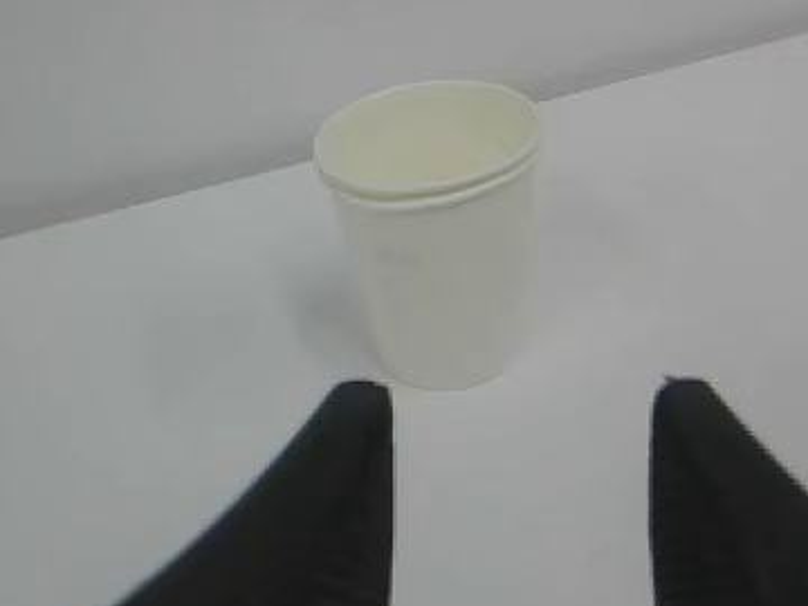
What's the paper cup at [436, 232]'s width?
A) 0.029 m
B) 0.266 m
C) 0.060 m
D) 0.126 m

C) 0.060 m

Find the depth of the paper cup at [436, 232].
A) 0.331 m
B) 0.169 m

A) 0.331 m

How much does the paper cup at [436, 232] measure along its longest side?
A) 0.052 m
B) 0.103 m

B) 0.103 m

